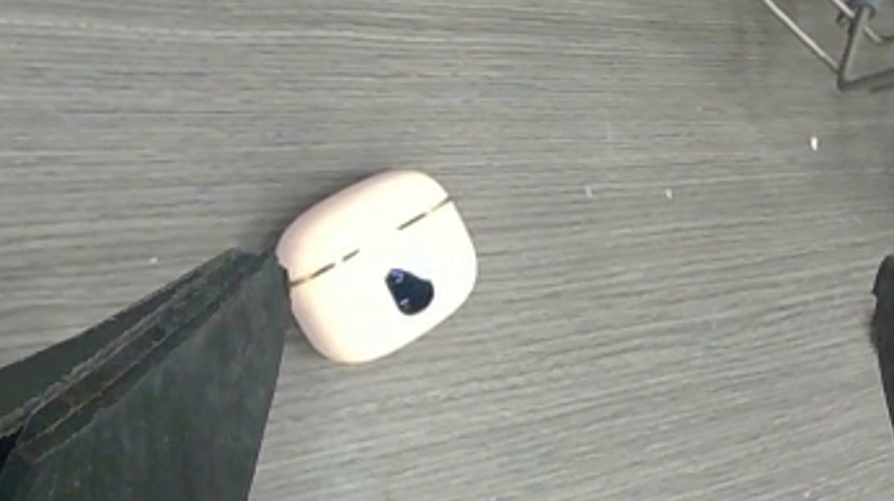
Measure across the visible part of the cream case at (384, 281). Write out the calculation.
True size: about 4.4 cm
Edge pixels: (339, 191), (413, 338)
Apparent size = sqrt((413 - 339)^2 + (338 - 191)^2) = 165 px
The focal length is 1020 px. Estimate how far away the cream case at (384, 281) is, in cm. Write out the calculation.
Depth = focal length * true size / apparent size = 1020 * 4.4 / 165 = 27.2 cm
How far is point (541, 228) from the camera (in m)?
0.33
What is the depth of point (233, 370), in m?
0.13
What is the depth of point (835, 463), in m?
0.39
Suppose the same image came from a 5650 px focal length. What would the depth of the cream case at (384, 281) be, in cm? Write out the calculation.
Depth = focal length * true size / apparent size = 5650 * 4.4 / 165 = 150.7 cm
